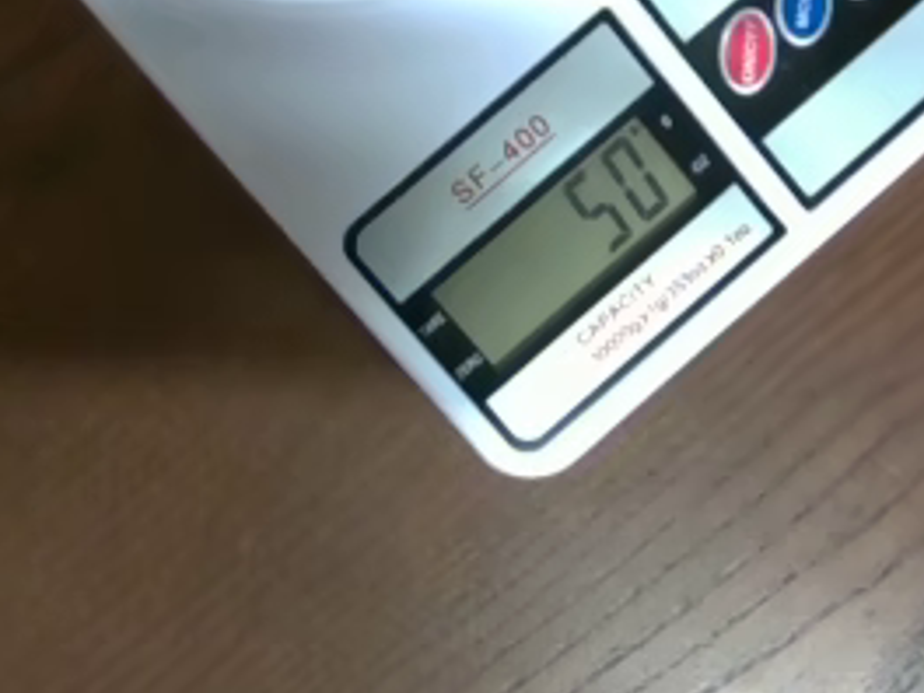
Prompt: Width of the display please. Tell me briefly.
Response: Best guess: 0.8 in.

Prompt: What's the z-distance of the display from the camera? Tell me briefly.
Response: I'd say 8.6 in.

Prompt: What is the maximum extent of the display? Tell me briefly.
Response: It comes to about 2.0 in.

